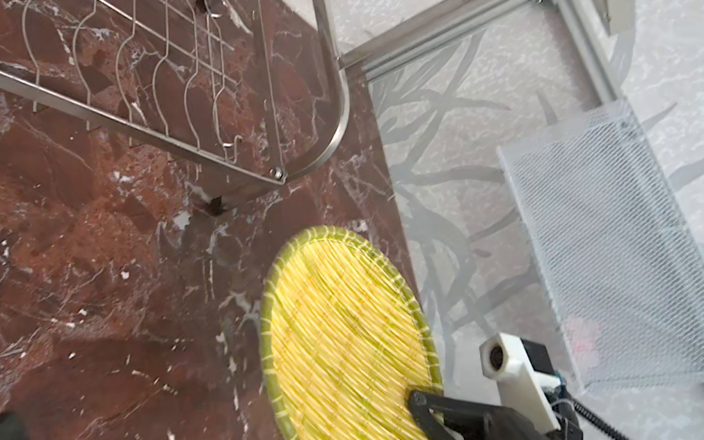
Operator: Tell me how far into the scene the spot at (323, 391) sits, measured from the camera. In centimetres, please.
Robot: 32.5 cm
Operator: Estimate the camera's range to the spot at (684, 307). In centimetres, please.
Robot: 75.1 cm
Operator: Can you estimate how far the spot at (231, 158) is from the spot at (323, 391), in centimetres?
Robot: 24.8 cm
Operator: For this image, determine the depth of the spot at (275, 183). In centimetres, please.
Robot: 37.8 cm
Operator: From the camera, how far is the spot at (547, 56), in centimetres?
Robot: 88.5 cm
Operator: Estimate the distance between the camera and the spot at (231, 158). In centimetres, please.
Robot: 47.6 cm
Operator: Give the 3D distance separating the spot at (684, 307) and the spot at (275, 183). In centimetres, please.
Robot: 63.7 cm
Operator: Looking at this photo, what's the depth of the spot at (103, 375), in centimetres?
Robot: 28.8 cm
